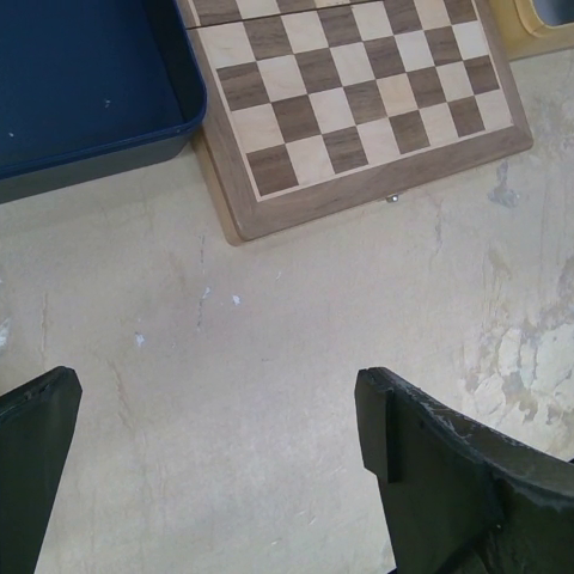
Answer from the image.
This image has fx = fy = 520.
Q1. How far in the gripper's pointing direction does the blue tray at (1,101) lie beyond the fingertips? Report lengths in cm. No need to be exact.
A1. ~22 centimetres

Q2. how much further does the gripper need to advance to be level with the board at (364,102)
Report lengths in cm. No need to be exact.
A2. ~28 centimetres

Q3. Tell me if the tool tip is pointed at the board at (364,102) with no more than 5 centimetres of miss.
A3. No

